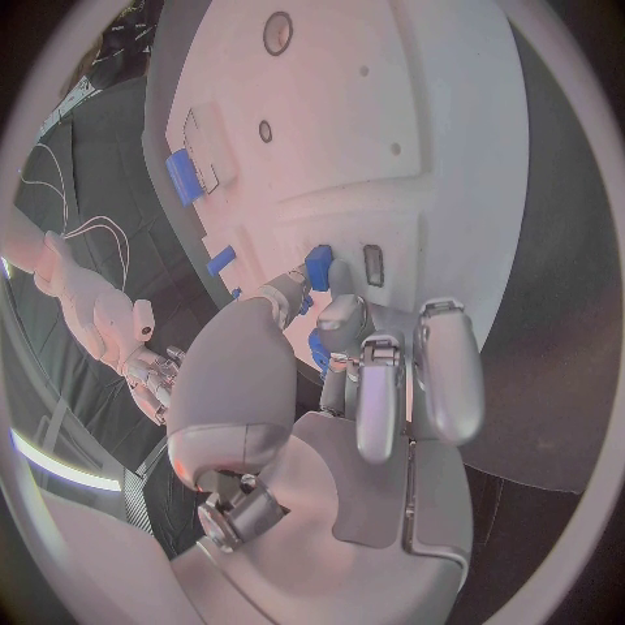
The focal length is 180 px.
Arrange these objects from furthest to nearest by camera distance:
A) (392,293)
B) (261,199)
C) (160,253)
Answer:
(160,253) > (261,199) > (392,293)

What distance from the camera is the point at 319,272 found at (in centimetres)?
11.3

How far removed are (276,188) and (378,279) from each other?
0.284 feet

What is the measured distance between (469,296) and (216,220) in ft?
0.932

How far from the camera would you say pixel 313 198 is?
10.8 centimetres

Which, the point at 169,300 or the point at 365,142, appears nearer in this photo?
the point at 365,142

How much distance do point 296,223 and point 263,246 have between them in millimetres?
63

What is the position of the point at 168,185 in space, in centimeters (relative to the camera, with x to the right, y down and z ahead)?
(-35.0, -24.5, 29.6)

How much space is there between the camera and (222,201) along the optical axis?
0.590ft

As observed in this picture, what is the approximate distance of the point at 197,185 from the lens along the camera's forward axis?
18.0 centimetres

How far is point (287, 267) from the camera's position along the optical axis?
0.548ft

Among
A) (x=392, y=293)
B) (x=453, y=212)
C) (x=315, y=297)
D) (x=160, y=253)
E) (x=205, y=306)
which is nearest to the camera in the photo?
(x=453, y=212)

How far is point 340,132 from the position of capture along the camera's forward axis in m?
0.068

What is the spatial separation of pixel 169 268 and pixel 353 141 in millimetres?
1126

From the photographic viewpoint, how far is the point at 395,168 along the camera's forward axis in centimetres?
6.5

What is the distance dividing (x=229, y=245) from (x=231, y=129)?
4.65 inches

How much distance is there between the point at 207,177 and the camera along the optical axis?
0.447 feet

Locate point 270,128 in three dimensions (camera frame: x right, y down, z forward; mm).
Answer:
(-28, -94, 87)

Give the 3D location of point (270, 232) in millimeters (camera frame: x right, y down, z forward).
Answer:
(-42, -61, 156)

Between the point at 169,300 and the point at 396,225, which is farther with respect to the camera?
the point at 169,300

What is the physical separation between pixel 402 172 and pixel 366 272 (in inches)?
2.14

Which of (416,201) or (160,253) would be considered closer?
(416,201)

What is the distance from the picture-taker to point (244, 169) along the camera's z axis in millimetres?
128
